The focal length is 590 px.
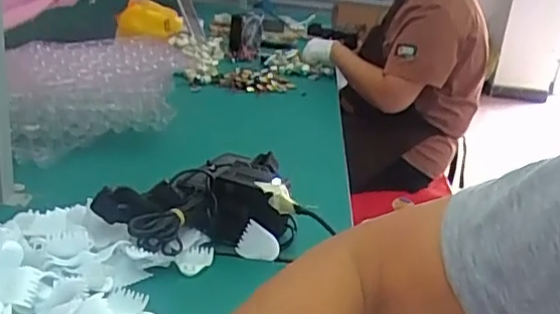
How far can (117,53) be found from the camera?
3.179 feet

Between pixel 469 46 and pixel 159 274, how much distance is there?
1.17 meters

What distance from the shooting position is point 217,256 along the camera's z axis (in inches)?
24.94

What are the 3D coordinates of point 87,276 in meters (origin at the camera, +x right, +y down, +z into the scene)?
(-0.175, 0.108, 0.531)

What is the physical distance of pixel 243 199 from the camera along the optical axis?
63.6 centimetres

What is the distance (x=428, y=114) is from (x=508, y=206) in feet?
4.03

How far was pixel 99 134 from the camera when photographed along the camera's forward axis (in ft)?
2.94

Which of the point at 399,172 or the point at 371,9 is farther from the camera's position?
the point at 371,9

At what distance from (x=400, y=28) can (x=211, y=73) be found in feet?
1.61

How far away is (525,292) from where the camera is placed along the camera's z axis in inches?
11.03

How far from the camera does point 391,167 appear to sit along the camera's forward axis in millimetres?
1515

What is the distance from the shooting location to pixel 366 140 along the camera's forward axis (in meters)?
1.44

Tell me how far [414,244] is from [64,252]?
1.146ft

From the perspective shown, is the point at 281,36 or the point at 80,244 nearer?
the point at 80,244

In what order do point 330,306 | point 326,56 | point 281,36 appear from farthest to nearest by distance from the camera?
point 281,36
point 326,56
point 330,306

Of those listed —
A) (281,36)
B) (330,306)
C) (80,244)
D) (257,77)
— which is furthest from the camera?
(281,36)

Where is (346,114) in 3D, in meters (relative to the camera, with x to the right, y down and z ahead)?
(0.170, -0.109, 1.489)

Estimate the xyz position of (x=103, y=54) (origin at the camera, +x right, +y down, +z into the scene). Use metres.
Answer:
(-0.287, -0.166, 0.952)

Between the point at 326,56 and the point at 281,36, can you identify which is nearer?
the point at 326,56

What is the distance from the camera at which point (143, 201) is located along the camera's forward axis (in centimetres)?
61.9

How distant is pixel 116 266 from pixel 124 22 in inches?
45.10

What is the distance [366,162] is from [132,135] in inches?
28.07

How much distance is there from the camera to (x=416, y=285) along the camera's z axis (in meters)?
0.33
